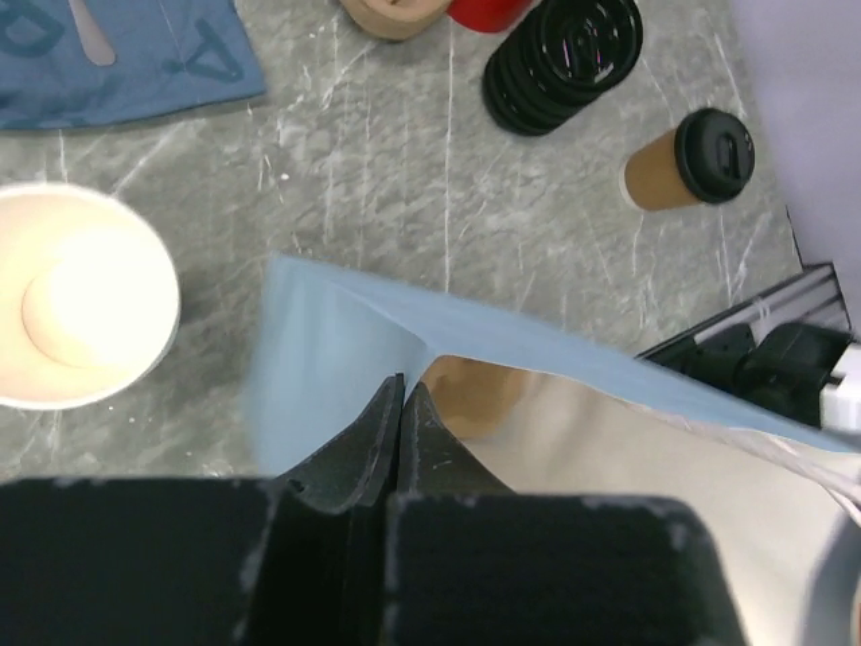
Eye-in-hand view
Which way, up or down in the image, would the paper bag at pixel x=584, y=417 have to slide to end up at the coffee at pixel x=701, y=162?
up
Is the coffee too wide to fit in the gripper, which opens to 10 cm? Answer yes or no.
no
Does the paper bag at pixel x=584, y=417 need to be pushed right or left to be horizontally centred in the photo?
left
